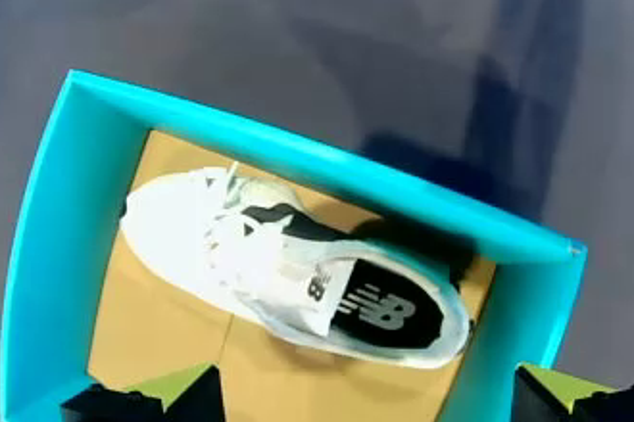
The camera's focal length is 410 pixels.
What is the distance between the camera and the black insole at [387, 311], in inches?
I'd estimate 12.0 inches.

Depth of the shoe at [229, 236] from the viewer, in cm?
Depth: 27.1 centimetres.

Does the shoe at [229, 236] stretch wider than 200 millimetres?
no

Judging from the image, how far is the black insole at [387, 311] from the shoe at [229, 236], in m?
About 0.130 metres.

